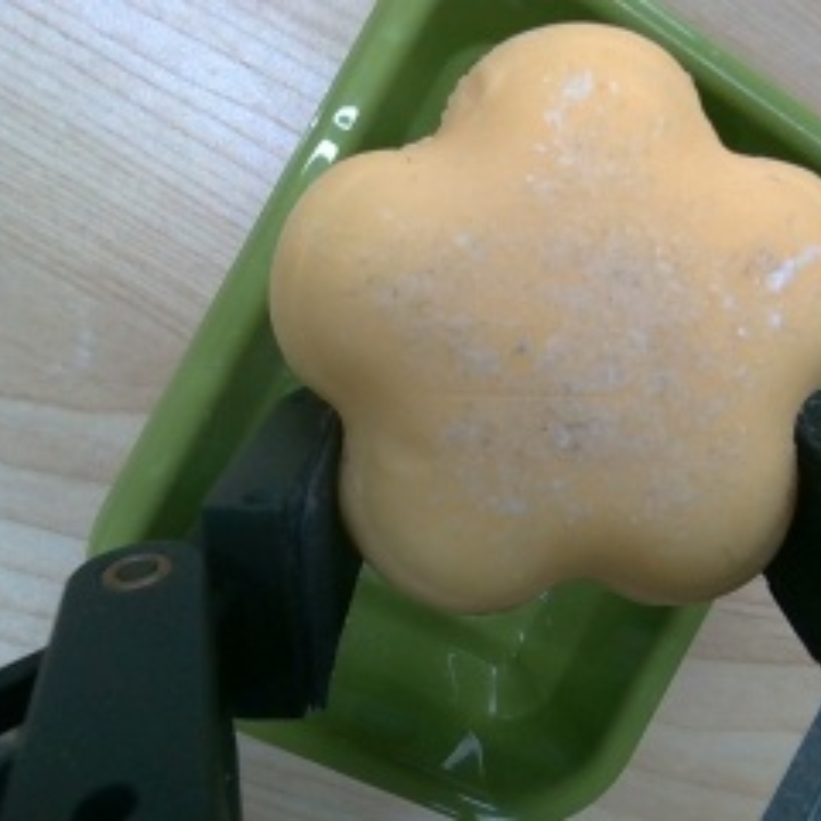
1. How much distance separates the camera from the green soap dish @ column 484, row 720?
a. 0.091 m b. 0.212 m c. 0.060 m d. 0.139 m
d
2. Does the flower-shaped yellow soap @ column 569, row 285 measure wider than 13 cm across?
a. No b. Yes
a
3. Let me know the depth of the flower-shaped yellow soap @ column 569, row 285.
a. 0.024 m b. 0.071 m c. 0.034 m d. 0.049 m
b
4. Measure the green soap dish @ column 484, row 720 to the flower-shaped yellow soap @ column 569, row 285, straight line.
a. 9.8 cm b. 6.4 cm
a
